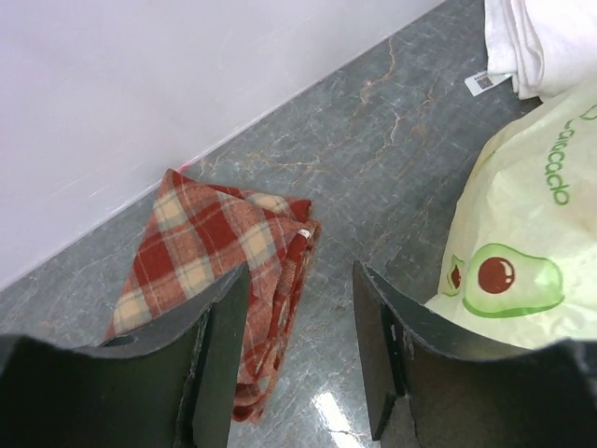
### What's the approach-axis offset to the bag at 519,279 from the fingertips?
0.038 m

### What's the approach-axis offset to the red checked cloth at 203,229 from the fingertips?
0.195 m

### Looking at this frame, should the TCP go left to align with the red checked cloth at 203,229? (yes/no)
yes

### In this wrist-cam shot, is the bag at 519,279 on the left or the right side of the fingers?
right

